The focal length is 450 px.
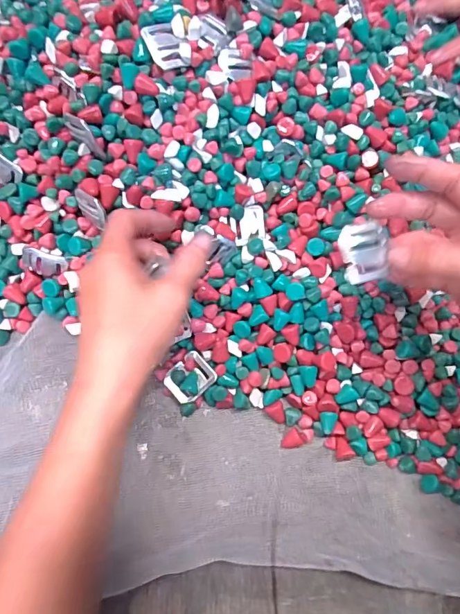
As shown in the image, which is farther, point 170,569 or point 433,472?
point 433,472

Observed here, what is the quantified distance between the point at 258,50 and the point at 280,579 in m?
0.397

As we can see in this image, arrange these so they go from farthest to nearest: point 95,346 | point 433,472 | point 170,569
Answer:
point 433,472 > point 170,569 > point 95,346

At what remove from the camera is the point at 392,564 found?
0.300m

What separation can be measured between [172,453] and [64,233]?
18.7 cm

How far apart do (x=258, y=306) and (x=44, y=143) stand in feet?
0.660

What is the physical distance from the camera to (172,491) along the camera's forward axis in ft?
1.048

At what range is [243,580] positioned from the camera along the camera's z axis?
0.322 metres

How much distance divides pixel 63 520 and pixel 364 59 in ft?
1.280

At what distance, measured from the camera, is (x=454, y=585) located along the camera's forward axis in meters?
0.297

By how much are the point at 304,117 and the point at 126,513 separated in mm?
325

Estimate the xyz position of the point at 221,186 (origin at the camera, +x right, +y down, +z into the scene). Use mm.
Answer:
(-7, -94, 345)

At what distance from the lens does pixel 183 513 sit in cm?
31.2

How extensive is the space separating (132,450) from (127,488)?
0.086 ft

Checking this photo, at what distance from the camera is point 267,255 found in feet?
1.144

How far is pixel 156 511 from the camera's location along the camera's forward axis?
312 mm

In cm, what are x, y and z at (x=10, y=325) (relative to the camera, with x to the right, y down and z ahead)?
(-17.5, 1.5, 35.5)

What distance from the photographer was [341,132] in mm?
347

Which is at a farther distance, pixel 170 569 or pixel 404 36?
pixel 404 36

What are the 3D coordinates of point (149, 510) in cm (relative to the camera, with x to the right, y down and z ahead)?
(-5.7, 14.3, 31.2)

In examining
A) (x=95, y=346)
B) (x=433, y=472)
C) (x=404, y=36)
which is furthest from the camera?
(x=404, y=36)

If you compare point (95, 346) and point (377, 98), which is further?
point (377, 98)

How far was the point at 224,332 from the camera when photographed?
1.157 feet
